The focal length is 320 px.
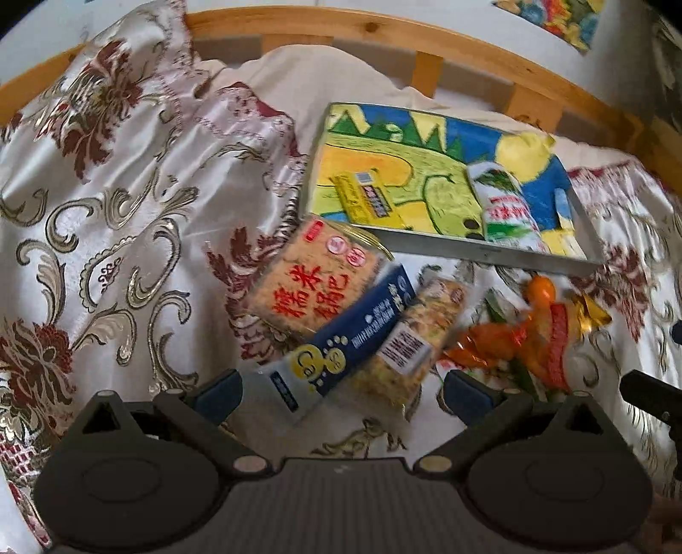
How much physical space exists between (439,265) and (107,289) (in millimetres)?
299

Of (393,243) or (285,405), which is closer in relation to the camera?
(285,405)

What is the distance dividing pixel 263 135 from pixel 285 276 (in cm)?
18.7

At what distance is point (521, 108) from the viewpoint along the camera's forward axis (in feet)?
1.464

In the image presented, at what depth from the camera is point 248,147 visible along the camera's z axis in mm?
287

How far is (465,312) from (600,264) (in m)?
0.196

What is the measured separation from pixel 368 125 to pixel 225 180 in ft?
0.818

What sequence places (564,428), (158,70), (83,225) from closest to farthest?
1. (564,428)
2. (83,225)
3. (158,70)

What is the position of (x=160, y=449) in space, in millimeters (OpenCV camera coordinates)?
(-42, 36, 58)

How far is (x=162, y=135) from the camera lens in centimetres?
28.8

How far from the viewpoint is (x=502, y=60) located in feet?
1.239

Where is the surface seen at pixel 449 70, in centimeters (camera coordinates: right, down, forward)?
(18.7, -39.7, 42.8)

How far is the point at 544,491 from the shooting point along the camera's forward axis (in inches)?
1.61

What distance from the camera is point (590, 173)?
1.269 feet

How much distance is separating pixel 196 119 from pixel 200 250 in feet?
0.590

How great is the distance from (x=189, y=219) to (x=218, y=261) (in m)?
0.043

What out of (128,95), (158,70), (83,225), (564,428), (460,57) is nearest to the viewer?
(564,428)

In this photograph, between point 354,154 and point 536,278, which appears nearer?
point 536,278

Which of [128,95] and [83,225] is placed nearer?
[83,225]

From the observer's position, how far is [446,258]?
30.4 cm

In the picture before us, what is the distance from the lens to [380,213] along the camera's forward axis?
31.0 centimetres

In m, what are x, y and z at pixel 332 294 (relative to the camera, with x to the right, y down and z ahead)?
(-0.008, -0.001, 0.239)

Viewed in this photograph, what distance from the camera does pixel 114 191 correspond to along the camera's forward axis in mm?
253
